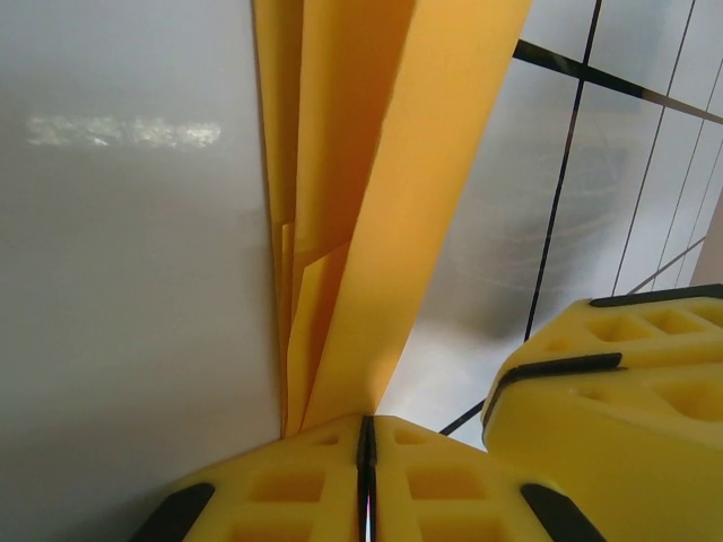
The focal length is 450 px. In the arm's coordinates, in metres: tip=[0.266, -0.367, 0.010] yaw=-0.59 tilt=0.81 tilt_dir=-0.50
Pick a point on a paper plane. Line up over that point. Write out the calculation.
Paper plane: pixel (377, 171)
Spot straight below the gripper: (355, 429)
Offset right in the image ≈ -0.005 m (as if seen from straight overhead; perspective puts the point's pixel right of the landing spot)
Offset up in the image ≈ 0.057 m
Image right, in the arm's axes = (cos(yaw), sin(yaw)) = (cos(-0.59), sin(-0.59)) = (0.831, -0.556)
Image up, in the arm's axes = (-sin(yaw), cos(yaw)) = (0.556, 0.831)
Move = offset right · image right + offset up · image up = -0.005 · (0.831, -0.556) + 0.057 · (0.556, 0.831) = (0.028, 0.050) m
Target = tip + move = (0.266, -0.367) + (0.028, 0.050) = (0.294, -0.317) m
Distance to move = √(0.028² + 0.050²) = 0.057 m
Lined up before the move (within 0.02 m)? 0.057 ≥ 0.02, so no
